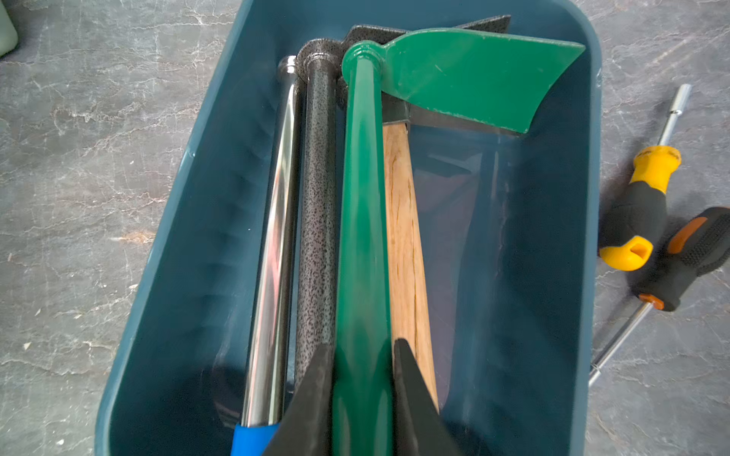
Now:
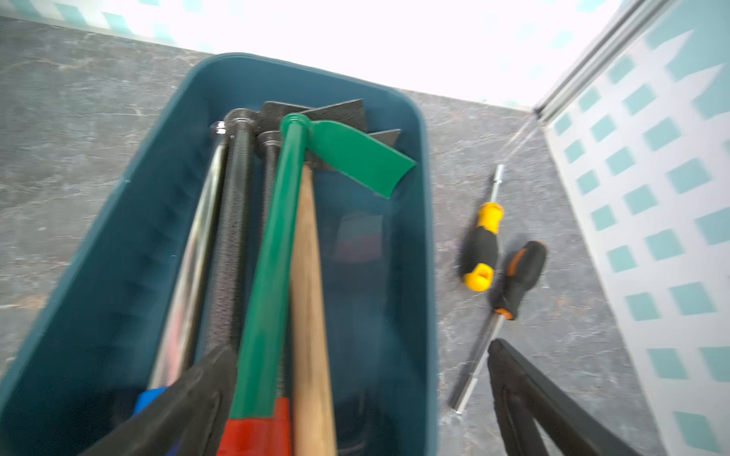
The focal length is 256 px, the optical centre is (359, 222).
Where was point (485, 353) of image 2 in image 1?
[616, 345]
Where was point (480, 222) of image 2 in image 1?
[640, 175]
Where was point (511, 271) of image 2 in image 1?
[675, 248]
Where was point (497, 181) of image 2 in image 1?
[676, 112]
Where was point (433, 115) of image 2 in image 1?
[580, 4]
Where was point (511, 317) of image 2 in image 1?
[664, 307]
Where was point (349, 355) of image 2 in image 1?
[445, 326]
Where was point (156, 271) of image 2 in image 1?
[242, 217]
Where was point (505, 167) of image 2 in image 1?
[691, 88]
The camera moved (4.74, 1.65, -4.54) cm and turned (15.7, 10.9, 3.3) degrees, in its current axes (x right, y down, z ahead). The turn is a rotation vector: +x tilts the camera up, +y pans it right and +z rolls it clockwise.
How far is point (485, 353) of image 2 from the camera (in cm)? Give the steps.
Match in image 1: (616, 345)
Lens distortion: small, but non-square pixels can throw off triangulation
Depth ≈ 25.4 cm
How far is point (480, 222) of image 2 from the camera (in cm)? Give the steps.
Match in image 1: (640, 175)
Lens distortion: small
Without the rotation = (640, 175) rotated by (-15.7, -10.9, -3.3) degrees = (546, 236)
Shift in x = 546 − 480 = 66 px
Pixels from centre = 546 − 359 = 187 px
Depth = (focal length × move right − pixels from centre × move ahead) ÷ shift = (256 × 4.74 − 187 × (-4.54)) ÷ 66 = (1213.44 − (-848.98)) ÷ 66 = 2062.42 ÷ 66 = 31.2 cm
